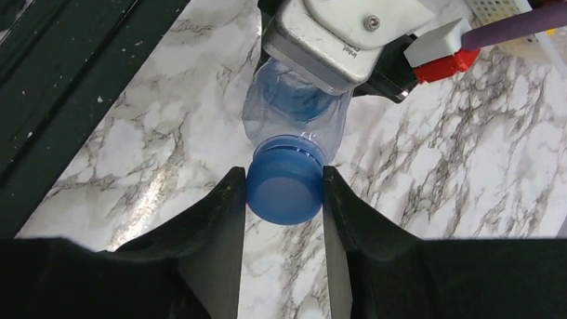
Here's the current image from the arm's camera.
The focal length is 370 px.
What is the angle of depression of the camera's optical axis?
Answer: Roughly 67 degrees
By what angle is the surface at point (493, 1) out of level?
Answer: Roughly 74 degrees
